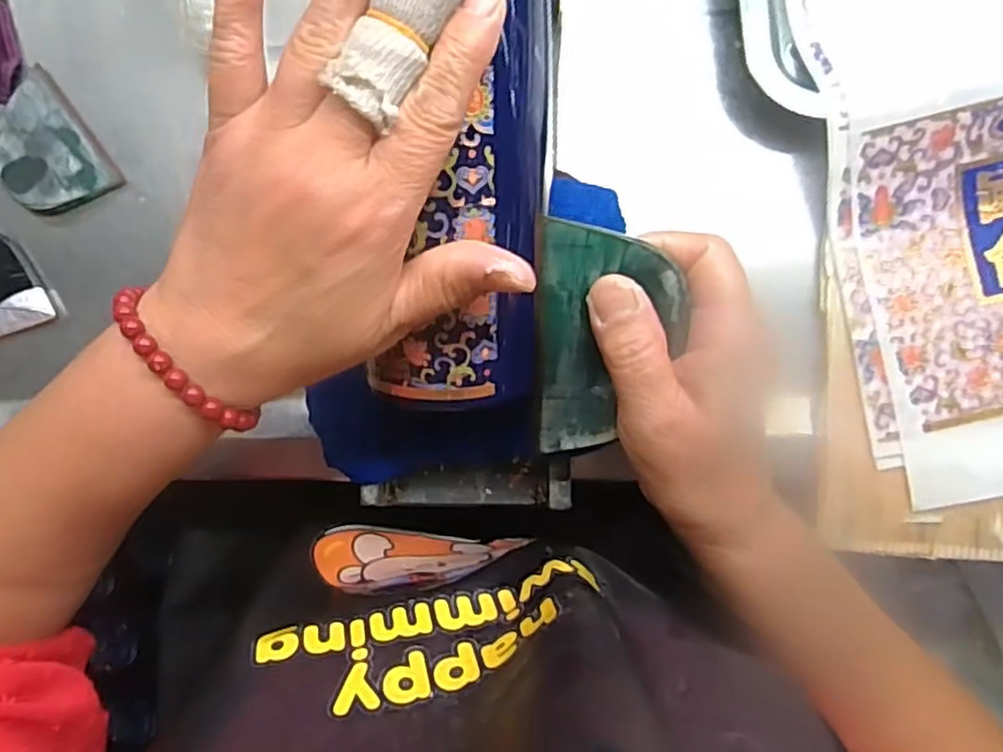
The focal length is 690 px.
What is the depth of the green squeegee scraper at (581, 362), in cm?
27.3
